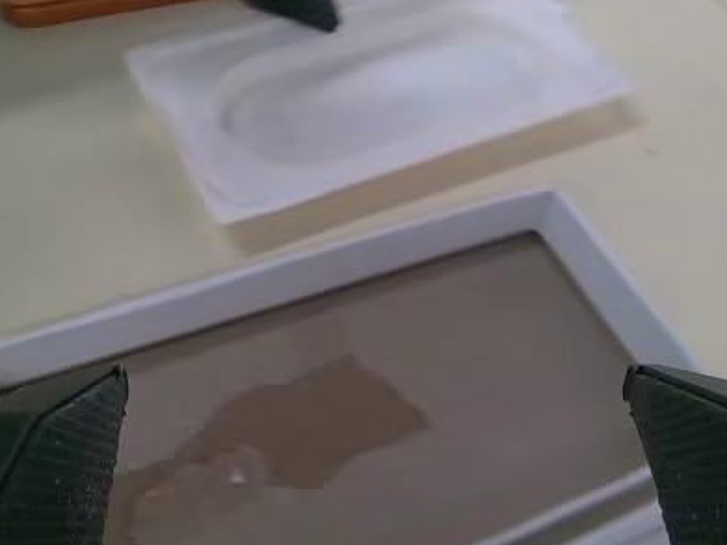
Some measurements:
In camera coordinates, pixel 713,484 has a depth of 8 cm.
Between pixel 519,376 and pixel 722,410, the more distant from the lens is pixel 519,376.
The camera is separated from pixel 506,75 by 31 cm.
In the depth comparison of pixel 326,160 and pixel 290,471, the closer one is pixel 290,471.
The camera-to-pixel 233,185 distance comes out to 26 cm.
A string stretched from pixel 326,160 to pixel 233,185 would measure 4 cm.
